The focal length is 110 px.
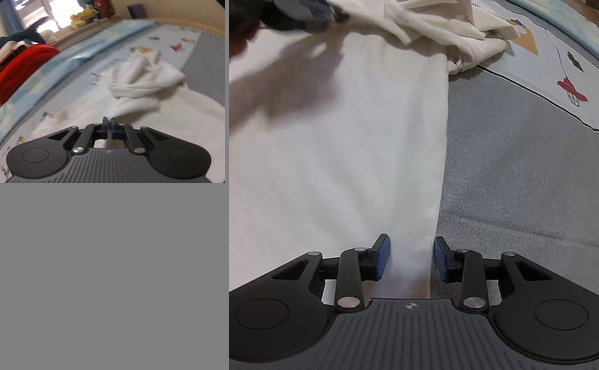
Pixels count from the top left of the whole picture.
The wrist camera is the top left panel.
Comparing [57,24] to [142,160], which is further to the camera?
[57,24]

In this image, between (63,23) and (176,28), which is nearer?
(176,28)

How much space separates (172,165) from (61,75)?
493 mm

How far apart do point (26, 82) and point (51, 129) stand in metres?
0.472

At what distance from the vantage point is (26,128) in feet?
0.957

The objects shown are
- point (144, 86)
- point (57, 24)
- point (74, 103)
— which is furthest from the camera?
point (57, 24)

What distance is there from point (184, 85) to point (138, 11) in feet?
4.102

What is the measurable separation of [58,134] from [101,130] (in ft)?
0.142

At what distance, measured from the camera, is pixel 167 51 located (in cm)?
32.7

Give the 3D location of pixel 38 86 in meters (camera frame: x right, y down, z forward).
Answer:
(-0.365, -0.044, 0.447)

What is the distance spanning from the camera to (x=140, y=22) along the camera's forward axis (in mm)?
705

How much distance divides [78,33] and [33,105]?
0.971 metres

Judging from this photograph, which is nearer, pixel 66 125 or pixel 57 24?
pixel 66 125

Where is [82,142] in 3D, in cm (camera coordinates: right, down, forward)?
(-2.0, 3.5, 6.9)

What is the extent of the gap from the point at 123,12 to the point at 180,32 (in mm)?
1022

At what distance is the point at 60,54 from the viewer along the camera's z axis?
556 millimetres

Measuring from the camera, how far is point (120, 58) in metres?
0.396

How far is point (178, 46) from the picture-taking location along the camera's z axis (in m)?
0.331

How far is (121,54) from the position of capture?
0.421m

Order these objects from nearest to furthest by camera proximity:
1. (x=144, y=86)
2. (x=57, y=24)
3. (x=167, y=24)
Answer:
(x=144, y=86)
(x=167, y=24)
(x=57, y=24)

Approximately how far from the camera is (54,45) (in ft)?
3.067

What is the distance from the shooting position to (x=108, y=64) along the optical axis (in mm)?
393

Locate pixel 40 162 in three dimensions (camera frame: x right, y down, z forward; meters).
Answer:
(-0.040, 0.039, 0.041)
